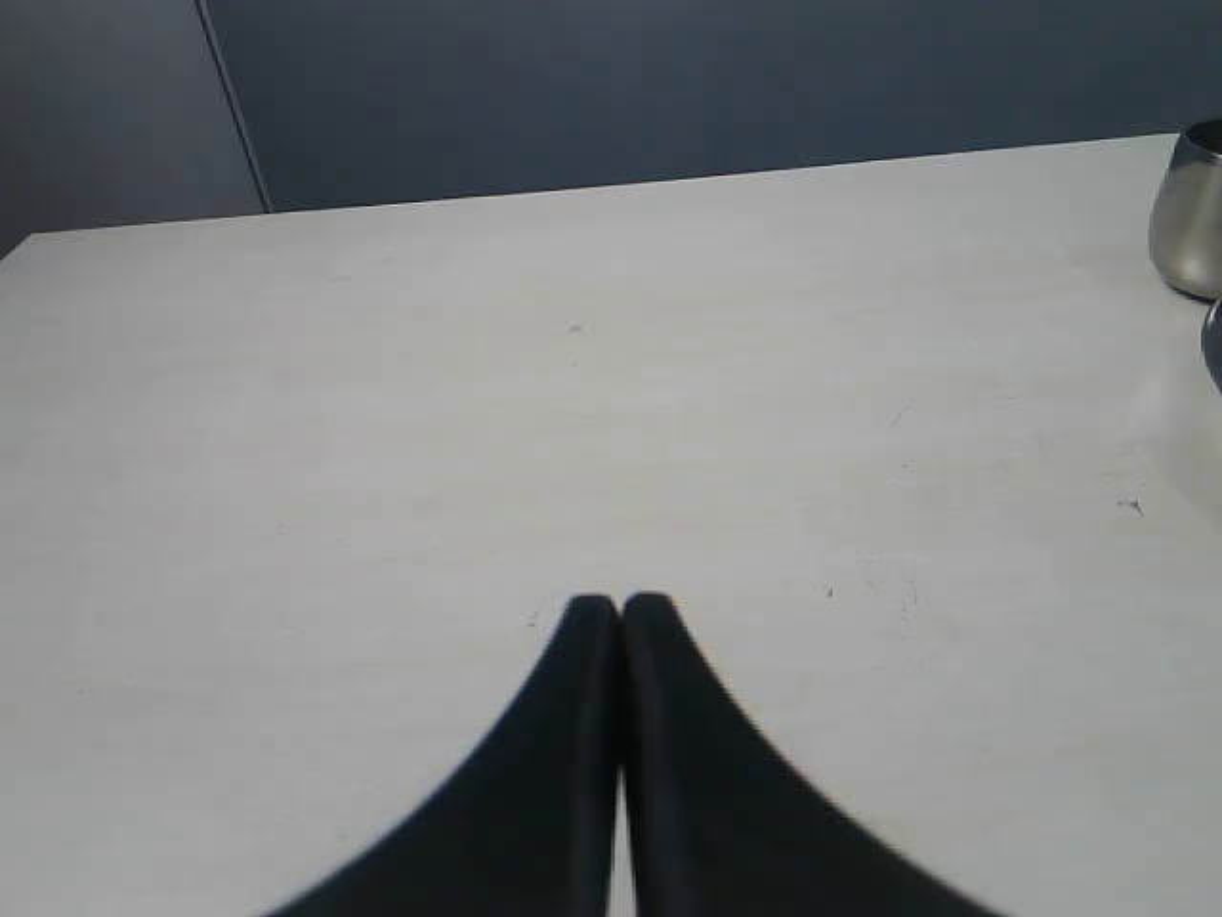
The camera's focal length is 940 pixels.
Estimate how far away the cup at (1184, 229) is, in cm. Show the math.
Real size ~ 8.6 cm
Edges: (1184, 130), (1184, 293)
Size in pixels = 293 - 130 = 163 px
Depth = focal length * real size / size in pixels = 940 * 8.6 / 163 = 49.6 cm
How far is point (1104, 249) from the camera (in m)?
0.565
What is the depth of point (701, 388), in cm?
47.8
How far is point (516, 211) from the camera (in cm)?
67.8
